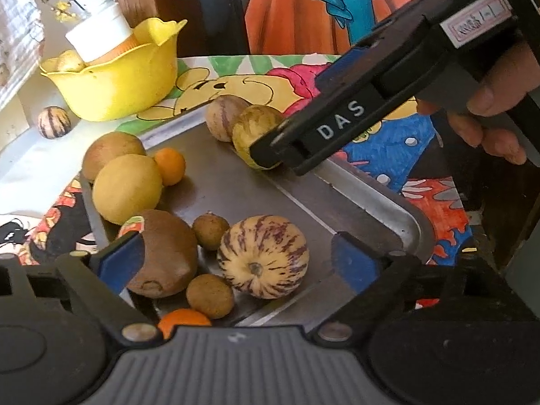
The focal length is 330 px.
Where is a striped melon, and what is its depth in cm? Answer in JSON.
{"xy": [264, 256], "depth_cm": 17.4}
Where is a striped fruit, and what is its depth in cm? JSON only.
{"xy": [54, 122], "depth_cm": 42.3}
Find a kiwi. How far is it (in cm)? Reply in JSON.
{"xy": [163, 259], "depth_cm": 18.8}
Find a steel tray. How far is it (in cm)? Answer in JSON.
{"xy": [244, 184], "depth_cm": 28.8}
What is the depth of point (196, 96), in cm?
46.8
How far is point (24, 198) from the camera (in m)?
0.33
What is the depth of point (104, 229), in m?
0.25
